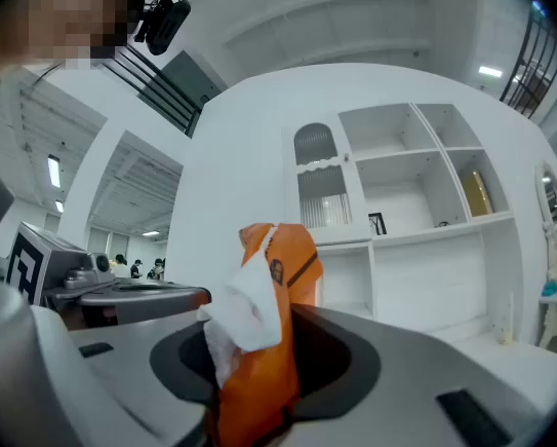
Query: How far is the tissue seen at [231, 322] away from the pack seen at [288, 269]?
Result: Approximately 5.0 cm.
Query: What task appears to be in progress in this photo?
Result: The gripper appears to be handling a soft package, possibly to pull a tissue out of it.
Query: If you stretched a string from point [229, 142] straight to point [193, 153], how long would it be?
Result: Approximately 59.3 cm.
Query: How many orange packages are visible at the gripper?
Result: There is one orange package visible at the gripper.
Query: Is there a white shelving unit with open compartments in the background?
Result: Yes, a white shelving unit with open compartments stands in the background.
Query: Measure point [147, 259] to point [367, 269], straight line.
Result: Approximately 651.0 cm.
